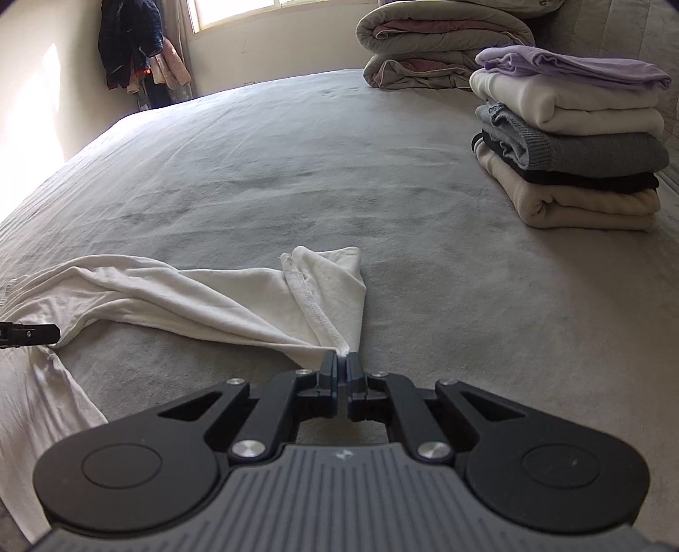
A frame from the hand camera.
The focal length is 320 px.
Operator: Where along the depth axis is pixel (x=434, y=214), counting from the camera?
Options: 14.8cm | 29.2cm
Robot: 29.2cm
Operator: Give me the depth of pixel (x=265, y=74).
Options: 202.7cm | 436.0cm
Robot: 202.7cm
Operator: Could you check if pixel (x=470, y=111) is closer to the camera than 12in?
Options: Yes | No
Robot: No
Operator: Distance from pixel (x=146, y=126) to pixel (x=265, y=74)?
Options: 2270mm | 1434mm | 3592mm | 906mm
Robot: 1434mm
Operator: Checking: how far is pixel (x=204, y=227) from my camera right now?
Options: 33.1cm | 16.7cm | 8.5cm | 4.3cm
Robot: 33.1cm
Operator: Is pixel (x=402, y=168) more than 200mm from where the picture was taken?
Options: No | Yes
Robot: Yes
